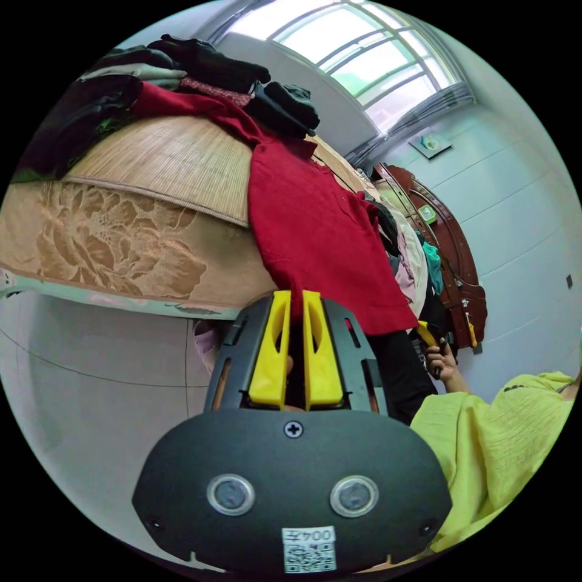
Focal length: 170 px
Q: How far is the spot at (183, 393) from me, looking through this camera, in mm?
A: 604 mm
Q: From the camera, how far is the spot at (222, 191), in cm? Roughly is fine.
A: 29 cm
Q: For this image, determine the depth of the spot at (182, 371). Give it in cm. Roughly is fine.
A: 65 cm
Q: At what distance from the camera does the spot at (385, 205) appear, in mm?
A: 1256 mm
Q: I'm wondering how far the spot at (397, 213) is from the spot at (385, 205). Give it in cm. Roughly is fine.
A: 13 cm
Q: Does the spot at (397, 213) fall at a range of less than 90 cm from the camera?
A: no
